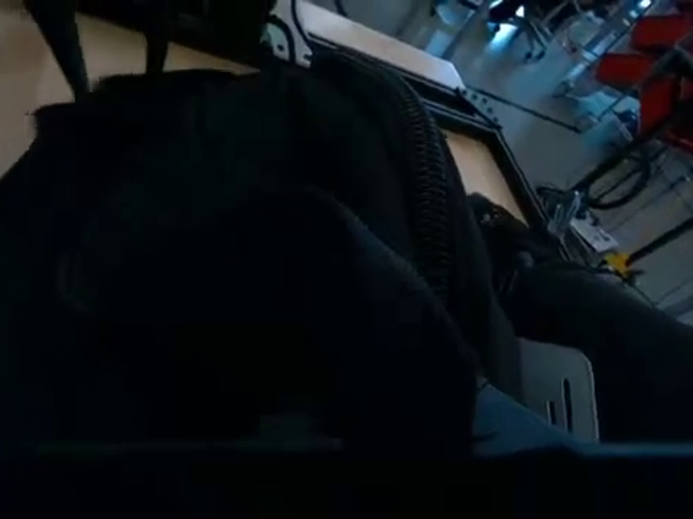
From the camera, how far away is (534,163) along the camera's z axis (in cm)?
280.9

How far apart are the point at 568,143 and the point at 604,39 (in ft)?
3.226

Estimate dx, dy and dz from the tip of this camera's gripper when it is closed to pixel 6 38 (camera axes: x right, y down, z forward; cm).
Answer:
(-25.4, -17.9, 22.0)

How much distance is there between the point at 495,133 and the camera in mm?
621

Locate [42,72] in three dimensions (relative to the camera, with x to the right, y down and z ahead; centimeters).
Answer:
(-21.9, -13.5, 32.9)

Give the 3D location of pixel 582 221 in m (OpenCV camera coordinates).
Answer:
(1.212, -0.197, 2.432)

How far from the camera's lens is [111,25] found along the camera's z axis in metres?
0.392

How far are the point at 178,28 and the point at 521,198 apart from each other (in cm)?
42.0

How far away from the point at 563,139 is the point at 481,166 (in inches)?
120.77

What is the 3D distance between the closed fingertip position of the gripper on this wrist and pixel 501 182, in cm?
53.4

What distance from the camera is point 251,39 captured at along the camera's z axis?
0.440 m

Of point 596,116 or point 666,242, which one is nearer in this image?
point 666,242

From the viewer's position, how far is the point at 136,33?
1.317 feet

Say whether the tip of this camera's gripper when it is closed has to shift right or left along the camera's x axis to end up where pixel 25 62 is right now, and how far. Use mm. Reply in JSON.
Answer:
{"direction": "left", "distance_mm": 238}

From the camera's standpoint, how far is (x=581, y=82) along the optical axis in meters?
3.598

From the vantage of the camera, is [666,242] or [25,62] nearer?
[25,62]

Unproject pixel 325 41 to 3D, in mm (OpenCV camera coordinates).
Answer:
(-24, -253, 541)

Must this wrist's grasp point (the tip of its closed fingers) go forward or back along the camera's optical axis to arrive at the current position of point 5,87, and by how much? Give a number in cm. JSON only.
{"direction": "forward", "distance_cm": 19.7}

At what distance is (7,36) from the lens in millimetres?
330

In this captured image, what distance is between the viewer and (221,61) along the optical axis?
435mm

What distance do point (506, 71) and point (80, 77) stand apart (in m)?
3.599

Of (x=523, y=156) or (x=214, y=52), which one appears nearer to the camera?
(x=214, y=52)

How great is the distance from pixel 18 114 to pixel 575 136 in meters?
3.705

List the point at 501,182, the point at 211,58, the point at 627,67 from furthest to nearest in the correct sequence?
the point at 627,67, the point at 501,182, the point at 211,58

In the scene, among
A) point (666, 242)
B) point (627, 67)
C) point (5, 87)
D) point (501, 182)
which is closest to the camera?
point (5, 87)

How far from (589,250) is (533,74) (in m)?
1.924

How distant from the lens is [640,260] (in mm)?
2522
